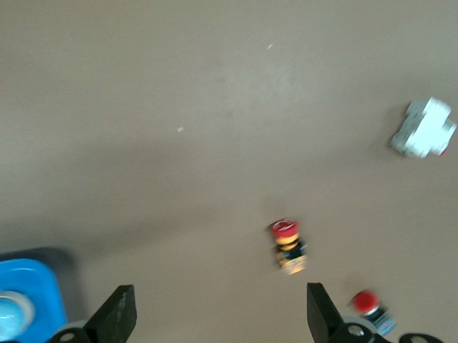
(1) Find how much the red-capped button @ (365,301) is above or below the end effector axis, per the wrist camera.
A. up 0.18 m B. down 0.18 m
Solution: B
(2) side-to-side offset of the red-capped button @ (365,301) from fingertips
A. right 0.22 m B. left 0.22 m
Solution: A
(3) What is the forward (approach-axis) distance from the jaw tips to the red-capped button @ (365,301)?
A. 0.48 m B. 0.19 m C. 0.30 m
Solution: C
